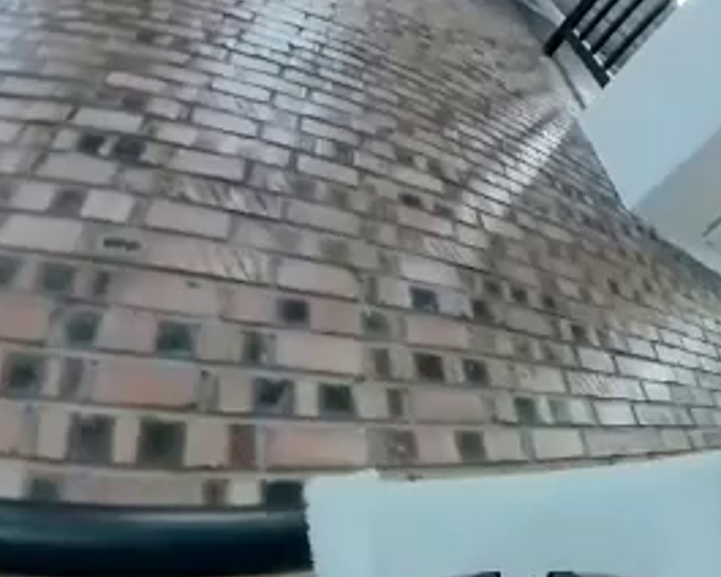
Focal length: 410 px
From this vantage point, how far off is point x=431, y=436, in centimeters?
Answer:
50.8
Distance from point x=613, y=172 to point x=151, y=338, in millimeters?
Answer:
1559
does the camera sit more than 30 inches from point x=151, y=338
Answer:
no
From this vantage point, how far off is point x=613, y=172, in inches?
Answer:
54.2
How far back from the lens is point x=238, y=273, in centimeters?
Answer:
57.7
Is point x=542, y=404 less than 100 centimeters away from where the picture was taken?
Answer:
yes
